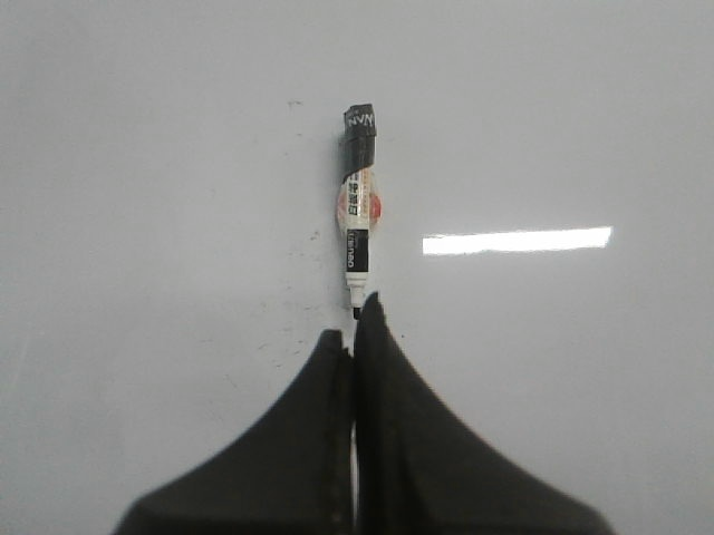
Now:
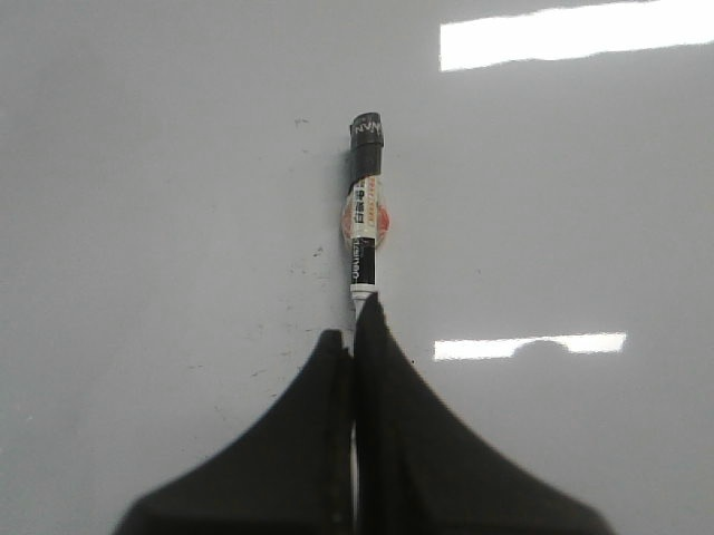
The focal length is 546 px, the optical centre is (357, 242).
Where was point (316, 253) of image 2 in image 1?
[312, 236]
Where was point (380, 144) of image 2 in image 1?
[374, 135]
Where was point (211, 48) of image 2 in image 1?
[200, 22]
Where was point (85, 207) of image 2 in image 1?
[89, 190]
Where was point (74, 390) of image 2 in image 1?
[97, 362]
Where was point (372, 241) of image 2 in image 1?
[365, 232]
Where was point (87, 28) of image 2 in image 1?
out of view
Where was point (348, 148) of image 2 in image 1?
[342, 134]
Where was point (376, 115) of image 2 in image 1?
[369, 106]
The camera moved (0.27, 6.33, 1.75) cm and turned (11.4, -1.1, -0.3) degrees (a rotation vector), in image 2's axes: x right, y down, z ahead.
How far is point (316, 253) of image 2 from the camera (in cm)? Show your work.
Match in image 1: (312, 236)
Lens distortion: small
Corrected for the turn = (312, 236) rotated by (-11.4, 1.1, 0.3) degrees = (322, 346)
Disparity in y = 346 - 253 = 93 px
Pixels from centre = 346 - 242 = 104 px
Depth = (focal length * move down - pixels from centre * move ahead) / disparity = (546 * 6.33 - 104 * 1.75) / 93 = (3456.18 - 182) / 93 = 3274.18 / 93 = 35.2 cm
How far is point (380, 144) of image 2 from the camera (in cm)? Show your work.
Match in image 1: (374, 135)
Lens distortion: small
Corrected for the turn = (374, 135) rotated by (-11.4, 1.1, 0.3) degrees = (384, 245)
Disparity in y = 245 - 144 = 101 px
Pixels from centre = 245 - 242 = 3 px
Depth = (focal length * move down - pixels from centre * move ahead) / disparity = (546 * 6.33 - 3 * 1.75) / 101 = (3456.18 - 5.25) / 101 = 3450.93 / 101 = 34.2 cm
